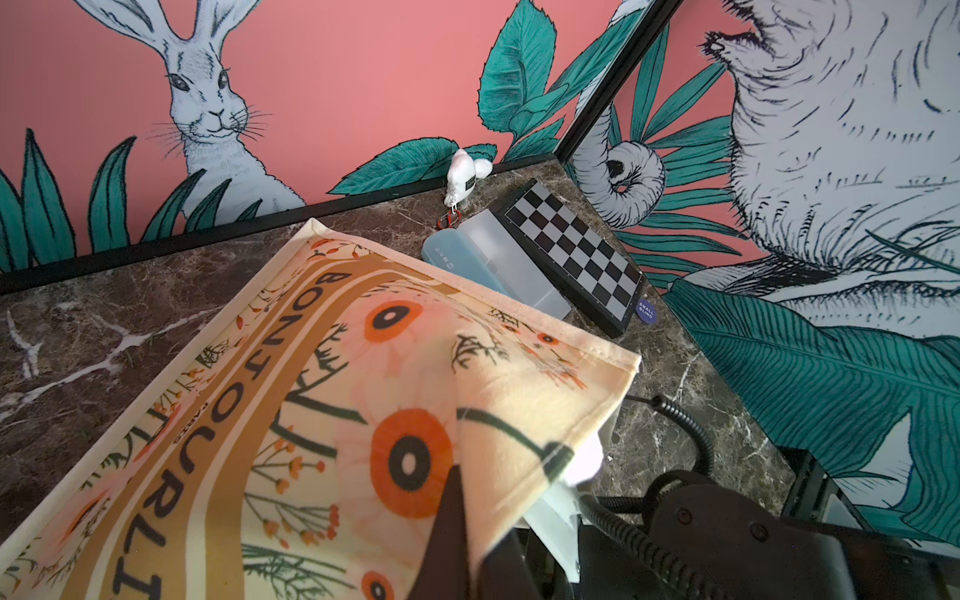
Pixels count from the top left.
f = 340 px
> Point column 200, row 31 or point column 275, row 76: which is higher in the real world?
point column 200, row 31
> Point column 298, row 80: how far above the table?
160 mm
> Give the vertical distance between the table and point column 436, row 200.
0 mm
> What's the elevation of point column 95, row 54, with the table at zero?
186 mm
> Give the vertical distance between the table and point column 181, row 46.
192 mm
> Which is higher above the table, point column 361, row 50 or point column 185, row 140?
point column 361, row 50
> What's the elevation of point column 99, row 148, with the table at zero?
107 mm
